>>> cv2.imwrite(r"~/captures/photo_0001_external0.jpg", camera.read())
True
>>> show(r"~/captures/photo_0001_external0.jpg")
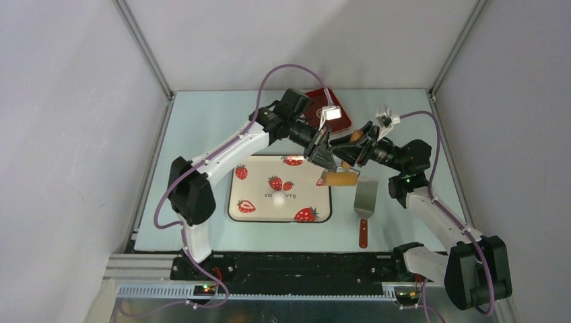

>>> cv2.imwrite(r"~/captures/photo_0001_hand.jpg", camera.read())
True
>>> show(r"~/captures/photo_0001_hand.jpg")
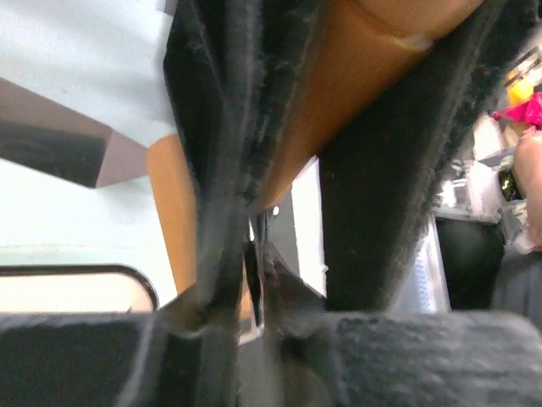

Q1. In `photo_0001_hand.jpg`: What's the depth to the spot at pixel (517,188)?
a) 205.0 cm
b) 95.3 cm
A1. b

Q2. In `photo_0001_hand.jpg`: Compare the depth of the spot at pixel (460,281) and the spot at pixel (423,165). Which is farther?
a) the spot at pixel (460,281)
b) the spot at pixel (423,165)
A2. a

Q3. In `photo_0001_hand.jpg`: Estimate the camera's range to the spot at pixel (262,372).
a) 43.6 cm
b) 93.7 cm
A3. a

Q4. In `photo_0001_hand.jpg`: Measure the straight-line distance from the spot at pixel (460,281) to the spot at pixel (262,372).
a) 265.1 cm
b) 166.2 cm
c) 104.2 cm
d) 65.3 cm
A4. d

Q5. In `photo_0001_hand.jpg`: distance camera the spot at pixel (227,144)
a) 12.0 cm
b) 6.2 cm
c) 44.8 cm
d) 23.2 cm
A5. b

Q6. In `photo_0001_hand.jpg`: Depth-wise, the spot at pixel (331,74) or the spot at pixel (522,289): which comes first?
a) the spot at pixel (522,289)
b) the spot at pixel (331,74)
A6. b

